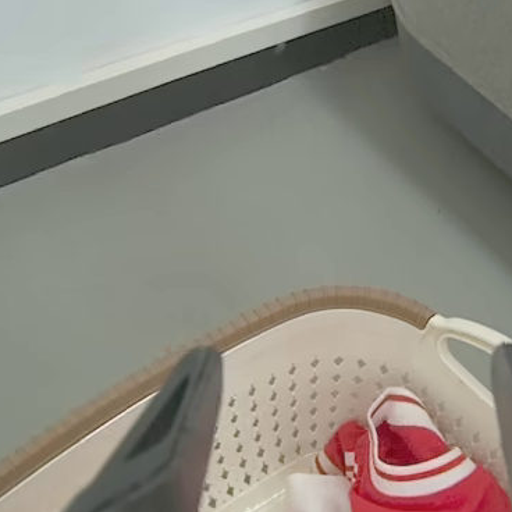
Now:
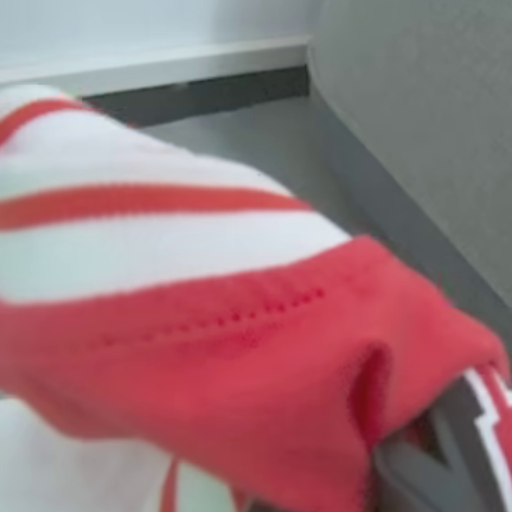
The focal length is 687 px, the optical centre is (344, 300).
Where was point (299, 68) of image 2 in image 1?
[384, 10]
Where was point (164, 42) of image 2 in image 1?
[259, 7]
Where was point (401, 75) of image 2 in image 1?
out of view
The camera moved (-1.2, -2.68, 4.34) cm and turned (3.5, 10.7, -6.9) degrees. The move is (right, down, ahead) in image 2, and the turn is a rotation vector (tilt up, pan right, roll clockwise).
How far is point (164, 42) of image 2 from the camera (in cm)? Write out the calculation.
Same point in image 1: (259, 7)
Lens distortion: small
Without the rotation = (259, 7) rotated by (-3.5, -10.7, 6.9) degrees = (163, 30)
Parallax in y = 30 - 42 = -12 px
Pixels from centre = 30 - 300 = -270 px
Depth = (focal length × move down - pixels from centre × move ahead) / parallax = (687 × (-2.68) - (-270) × 4.34) / (-12) = (-1841.16 - (-1171.8)) / (-12) = -669.36 / (-12) = 55.8 cm
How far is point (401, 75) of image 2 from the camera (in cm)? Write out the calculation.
Same point in image 1: out of view, so can't triangulate
Depth by eye ≈ 44.5 cm
